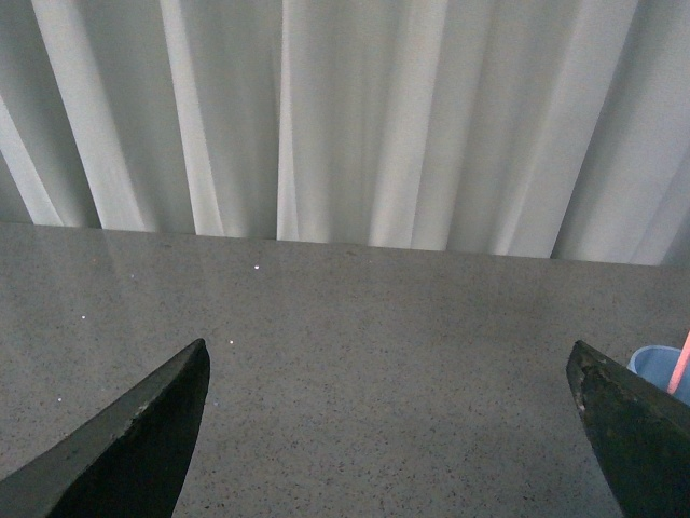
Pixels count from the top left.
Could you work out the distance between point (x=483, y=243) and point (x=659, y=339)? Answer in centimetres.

About 26.3 centimetres.

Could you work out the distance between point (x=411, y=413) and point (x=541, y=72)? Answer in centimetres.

About 43.4 centimetres.

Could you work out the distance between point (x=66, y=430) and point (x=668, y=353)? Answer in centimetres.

About 52.1 centimetres.

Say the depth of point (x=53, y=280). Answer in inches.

23.2 inches from the camera.

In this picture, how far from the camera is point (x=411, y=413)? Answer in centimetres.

40.5 centimetres or so.

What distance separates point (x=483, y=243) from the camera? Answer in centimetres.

Around 67.8 centimetres.

